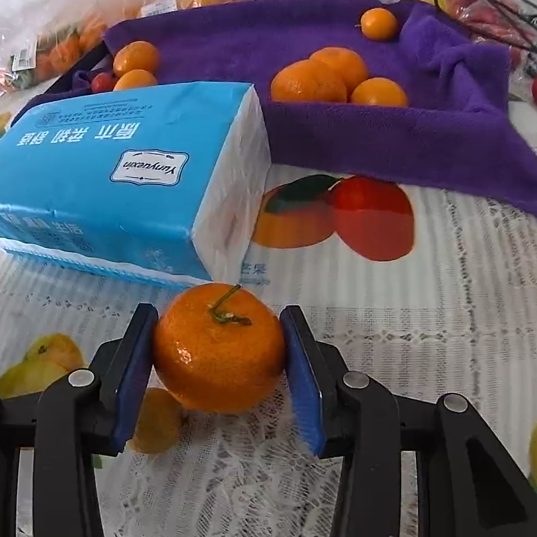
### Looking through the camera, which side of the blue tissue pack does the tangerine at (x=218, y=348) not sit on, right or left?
left

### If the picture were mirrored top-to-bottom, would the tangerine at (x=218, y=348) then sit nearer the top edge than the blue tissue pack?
yes

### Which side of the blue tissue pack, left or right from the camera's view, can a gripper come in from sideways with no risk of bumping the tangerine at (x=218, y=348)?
left

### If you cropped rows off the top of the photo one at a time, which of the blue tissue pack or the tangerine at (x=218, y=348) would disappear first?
the blue tissue pack

